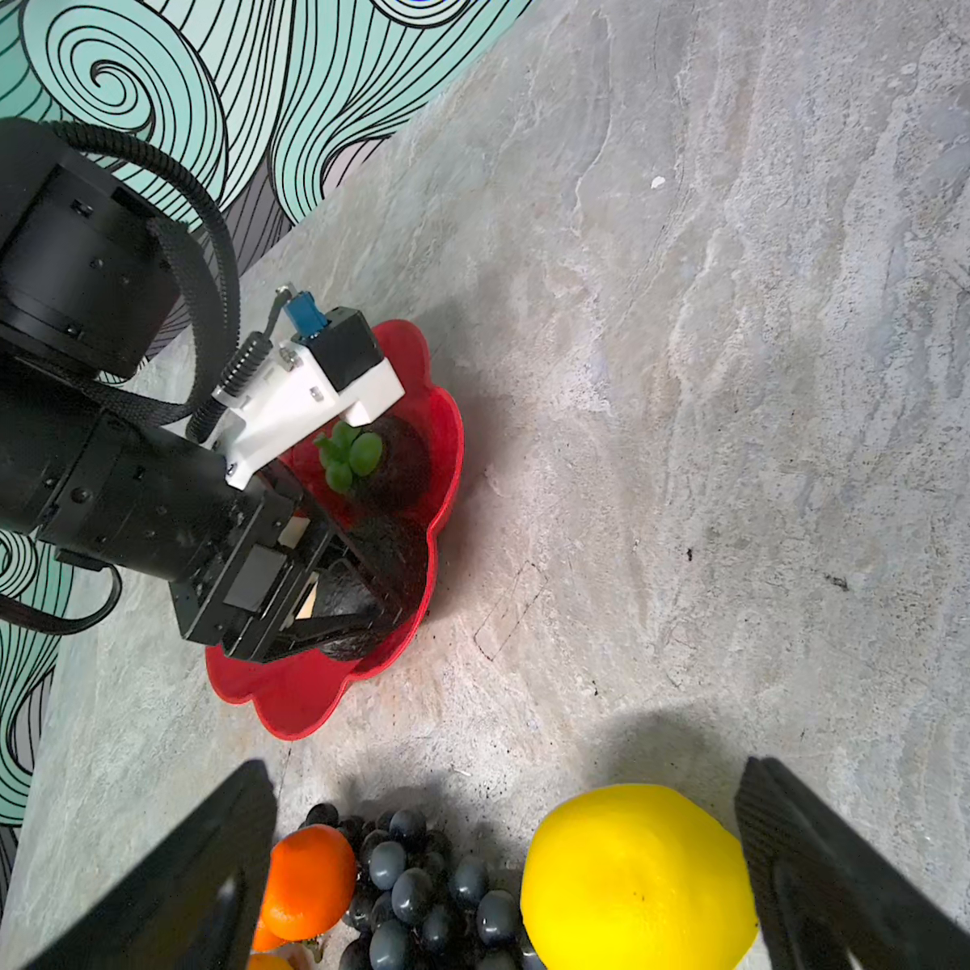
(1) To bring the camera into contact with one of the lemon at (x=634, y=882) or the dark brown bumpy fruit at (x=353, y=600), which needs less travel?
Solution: The lemon
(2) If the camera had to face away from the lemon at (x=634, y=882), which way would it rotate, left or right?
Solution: Left
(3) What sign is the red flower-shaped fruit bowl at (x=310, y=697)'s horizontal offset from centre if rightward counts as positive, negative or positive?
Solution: Negative
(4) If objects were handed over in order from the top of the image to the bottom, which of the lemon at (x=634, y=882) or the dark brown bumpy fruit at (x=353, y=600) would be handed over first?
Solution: The dark brown bumpy fruit
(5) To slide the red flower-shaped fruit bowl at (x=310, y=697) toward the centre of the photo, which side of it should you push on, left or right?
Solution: Left
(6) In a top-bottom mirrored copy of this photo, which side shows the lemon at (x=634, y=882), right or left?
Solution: Right
